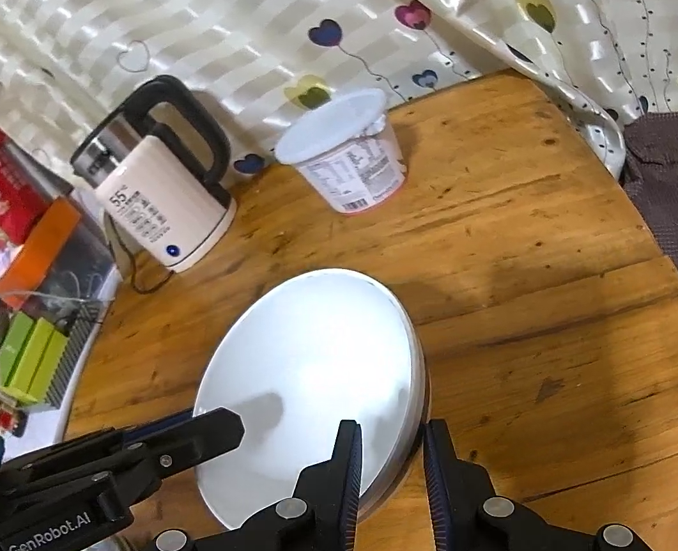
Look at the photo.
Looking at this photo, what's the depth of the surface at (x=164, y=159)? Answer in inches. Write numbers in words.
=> eighteen inches
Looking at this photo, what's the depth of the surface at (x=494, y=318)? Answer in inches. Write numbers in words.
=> nine inches
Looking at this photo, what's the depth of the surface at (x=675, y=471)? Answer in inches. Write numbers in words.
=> five inches
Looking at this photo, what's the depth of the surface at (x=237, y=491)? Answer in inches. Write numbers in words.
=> six inches
